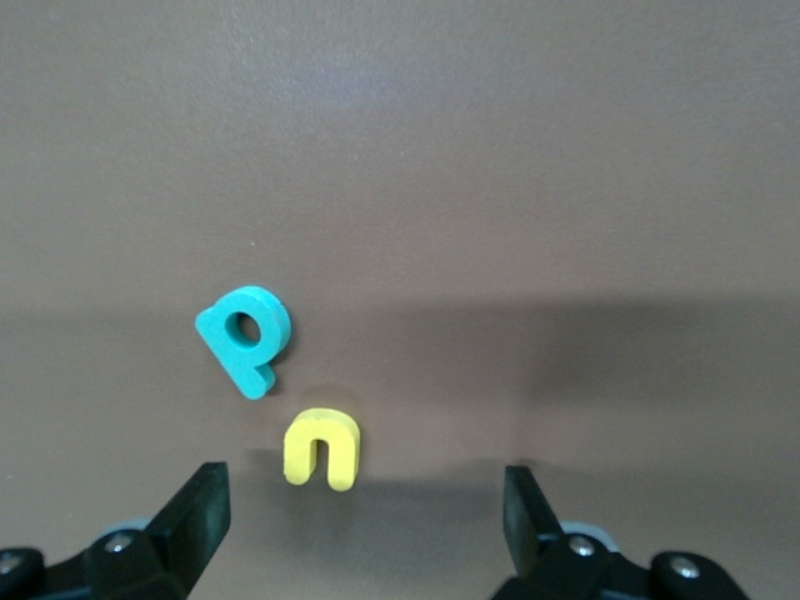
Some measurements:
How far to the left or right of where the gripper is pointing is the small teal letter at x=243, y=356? Left: 3.8 centimetres.
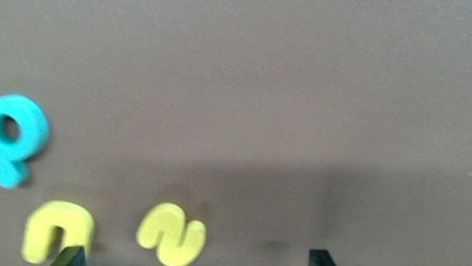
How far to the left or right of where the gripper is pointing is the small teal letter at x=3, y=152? Left: 7.1 centimetres.
